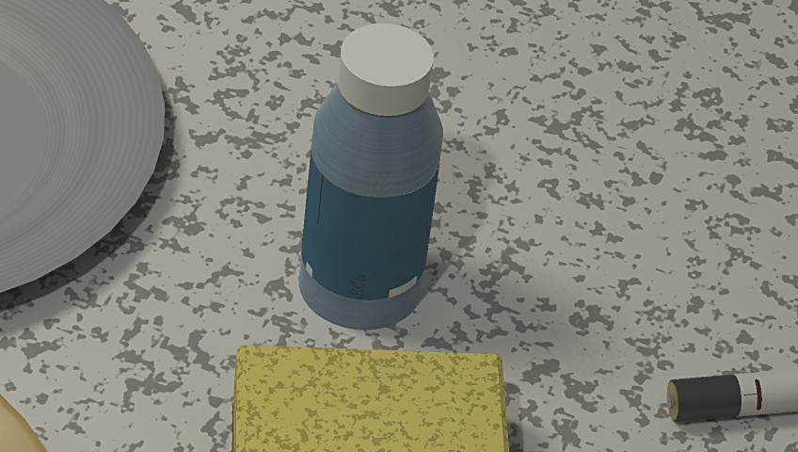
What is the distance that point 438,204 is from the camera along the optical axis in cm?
110.0

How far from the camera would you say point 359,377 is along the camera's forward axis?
997mm

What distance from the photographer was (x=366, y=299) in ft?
3.424

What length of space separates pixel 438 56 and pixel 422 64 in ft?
0.541

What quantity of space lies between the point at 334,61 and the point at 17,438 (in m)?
0.232

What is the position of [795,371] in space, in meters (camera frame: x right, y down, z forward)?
(0.134, 0.049, 1.040)

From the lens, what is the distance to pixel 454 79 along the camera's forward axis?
1.148m

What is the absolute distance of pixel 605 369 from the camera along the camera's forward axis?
3.450 feet

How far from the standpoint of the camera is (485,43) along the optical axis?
1163mm

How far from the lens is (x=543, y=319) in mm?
1065

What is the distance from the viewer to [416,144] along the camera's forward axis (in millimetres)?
1002

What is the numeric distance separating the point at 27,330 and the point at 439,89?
194mm

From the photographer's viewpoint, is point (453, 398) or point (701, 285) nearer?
point (453, 398)

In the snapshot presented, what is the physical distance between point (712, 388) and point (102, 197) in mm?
221

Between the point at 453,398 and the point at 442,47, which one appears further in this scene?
the point at 442,47

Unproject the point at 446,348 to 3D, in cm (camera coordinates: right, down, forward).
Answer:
(1.6, 4.2, 105.2)

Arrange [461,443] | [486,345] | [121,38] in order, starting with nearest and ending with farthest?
[461,443], [486,345], [121,38]

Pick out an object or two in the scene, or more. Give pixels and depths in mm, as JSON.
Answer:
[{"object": "battery", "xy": [733, 395], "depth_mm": 1031}]
